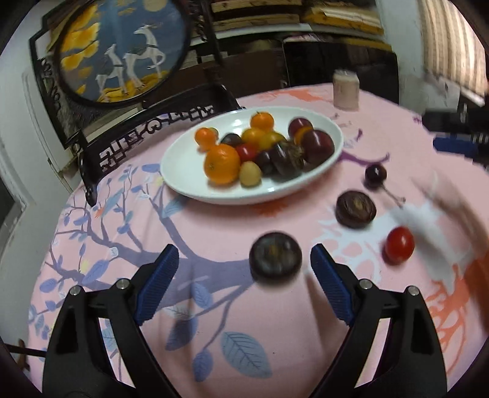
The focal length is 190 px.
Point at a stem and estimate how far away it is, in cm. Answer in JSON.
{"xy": [391, 194], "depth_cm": 16.8}
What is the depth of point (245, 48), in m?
0.911
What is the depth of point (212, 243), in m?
0.173
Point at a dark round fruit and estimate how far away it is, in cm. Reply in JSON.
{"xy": [274, 257], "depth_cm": 12.4}
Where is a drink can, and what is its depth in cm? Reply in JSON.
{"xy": [345, 89], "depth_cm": 32.9}
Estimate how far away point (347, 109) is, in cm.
36.0
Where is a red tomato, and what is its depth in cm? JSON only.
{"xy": [398, 245], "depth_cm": 10.7}
